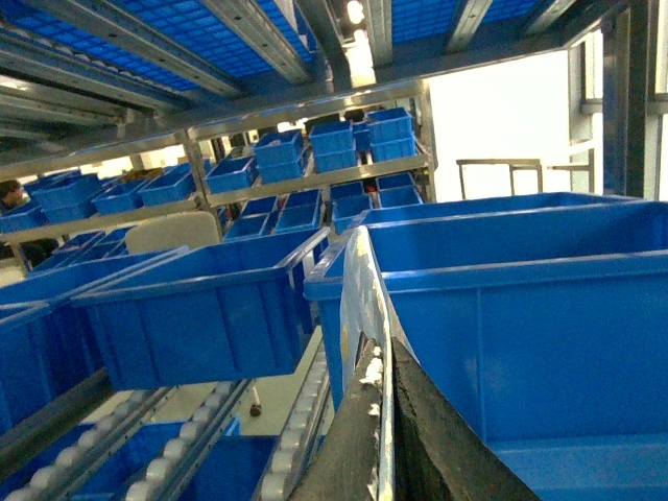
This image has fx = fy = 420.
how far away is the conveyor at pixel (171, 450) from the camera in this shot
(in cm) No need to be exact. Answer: 51 centimeters
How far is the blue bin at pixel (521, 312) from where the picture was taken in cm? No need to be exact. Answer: 33 centimeters
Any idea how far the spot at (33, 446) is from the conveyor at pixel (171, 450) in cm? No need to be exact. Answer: 22 centimeters
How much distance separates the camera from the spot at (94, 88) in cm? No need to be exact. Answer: 71 centimeters
